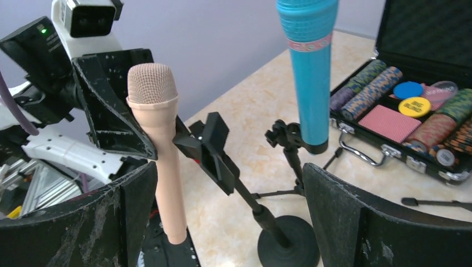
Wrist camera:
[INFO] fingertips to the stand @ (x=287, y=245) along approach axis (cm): 3.9
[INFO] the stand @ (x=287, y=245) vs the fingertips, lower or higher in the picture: lower
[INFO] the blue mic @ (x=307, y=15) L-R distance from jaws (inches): 2.1 to the right
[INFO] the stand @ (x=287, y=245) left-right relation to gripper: right
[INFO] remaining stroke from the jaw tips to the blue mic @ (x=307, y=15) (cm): 8.9
